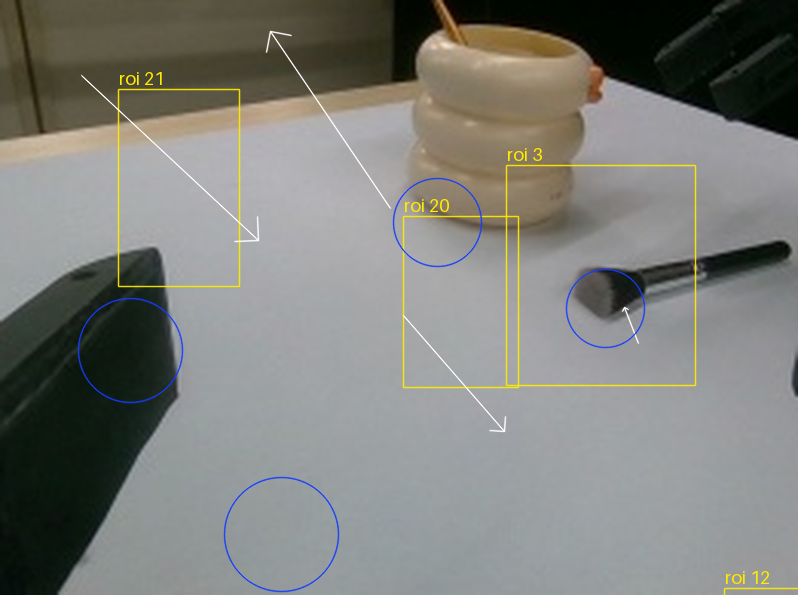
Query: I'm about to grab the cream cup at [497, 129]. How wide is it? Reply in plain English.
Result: The cream cup at [497, 129]: about 10 centimetres.
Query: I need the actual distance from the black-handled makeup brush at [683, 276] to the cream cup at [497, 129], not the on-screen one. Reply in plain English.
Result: About 12 centimetres apart.
